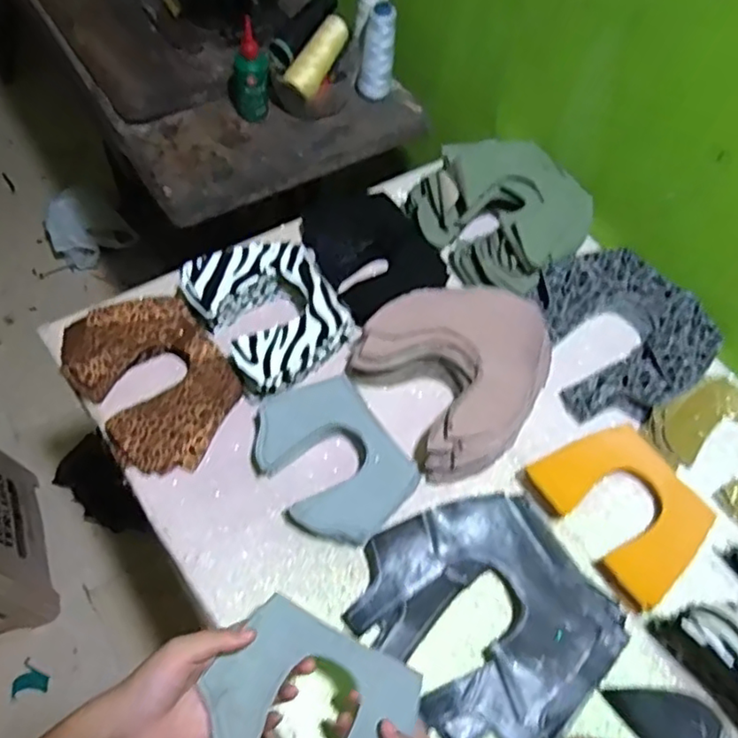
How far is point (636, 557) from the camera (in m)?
0.577
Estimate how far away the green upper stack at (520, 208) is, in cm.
71.5
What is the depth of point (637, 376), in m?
0.658
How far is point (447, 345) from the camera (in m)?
0.598
